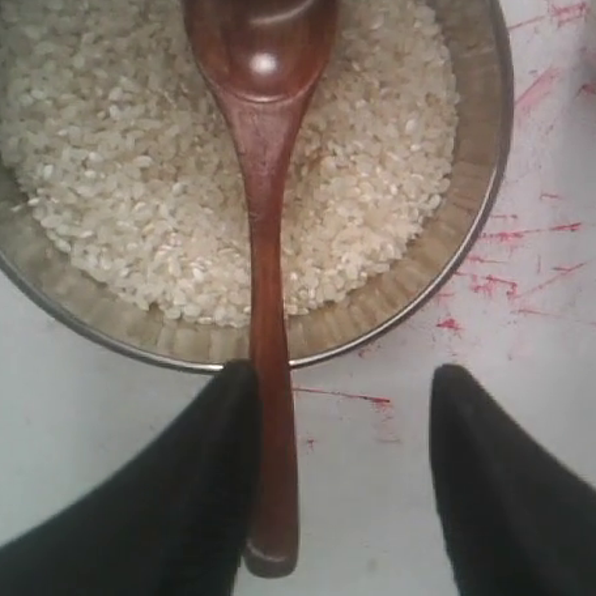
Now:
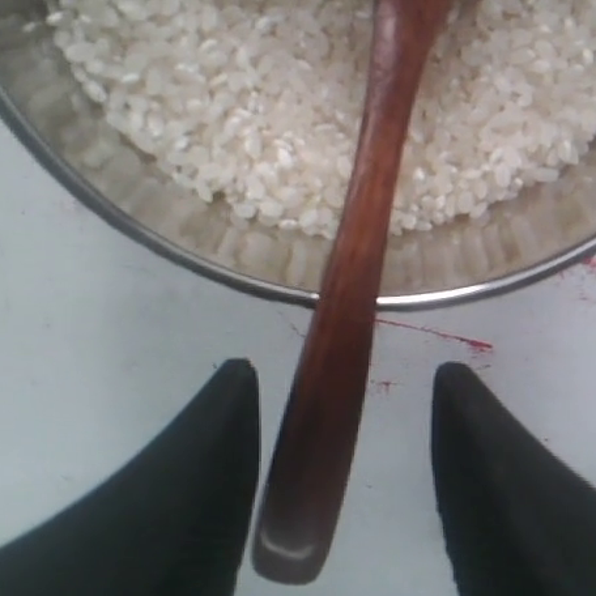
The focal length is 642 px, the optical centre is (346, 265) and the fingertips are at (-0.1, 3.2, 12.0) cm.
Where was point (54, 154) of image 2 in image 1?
[35, 289]
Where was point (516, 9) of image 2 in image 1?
[345, 163]
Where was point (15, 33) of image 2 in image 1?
[6, 212]
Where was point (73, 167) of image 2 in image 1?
[49, 296]
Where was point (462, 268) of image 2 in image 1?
[337, 337]
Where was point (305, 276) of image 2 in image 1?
[222, 355]
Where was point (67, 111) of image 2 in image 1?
[43, 259]
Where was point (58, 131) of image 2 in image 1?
[37, 273]
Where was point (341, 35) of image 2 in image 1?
[231, 190]
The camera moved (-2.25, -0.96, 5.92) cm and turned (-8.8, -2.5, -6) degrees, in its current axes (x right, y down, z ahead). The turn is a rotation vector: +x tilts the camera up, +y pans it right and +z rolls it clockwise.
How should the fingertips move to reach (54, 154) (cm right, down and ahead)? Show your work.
Same point in image 1: (35, 289)
Lens distortion: small, but the parallax is too slight for a reliable depth
Depth by eye ≈ 11.3 cm
Right of the camera = (x - centre x) * depth / focal length = (54 - 346) * 11.3 / 642 = -5.1 cm
Down from the camera = (y - centre y) * depth / focal length = (154 - 265) * 11.3 / 642 = -2.0 cm
Offset = (right, down, depth) - fingertips = (-5.1, -2.0, 11.3) - (-0.1, 3.2, 12.0) = (-5.0, -5.2, -0.7) cm
Would closing now pinch that exact spot? no
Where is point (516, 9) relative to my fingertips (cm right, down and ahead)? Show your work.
Same point in image 1: (345, 163)
Lens distortion: small
With the camera's turn undone = (345, 163) rotated by (8.8, 2.5, 6) degrees = (390, 60)
Parallax in x = 390 - 516 = -126 px
Pixels from centre = 390 - 346 = 44 px
Depth = (focal length * move right - pixels from centre * move ahead) / parallax = (642 * (-2.25) - 44 * 5.92) / (-126) = (-1444.5 - 260.48) / (-126) = -1704.98 / (-126) = 13.5 cm
Right of the camera = (x - centre x) * depth / focal length = (516 - 346) * 13.5 / 642 = 3.6 cm
Down from the camera = (y - centre y) * depth / focal length = (9 - 265) * 13.5 / 642 = -5.4 cm
Offset = (right, down, depth) - fingertips = (3.6, -5.4, 13.5) - (-0.1, 3.2, 12.0) = (3.7, -8.6, 1.5) cm
Would closing now pinch that exact spot? no
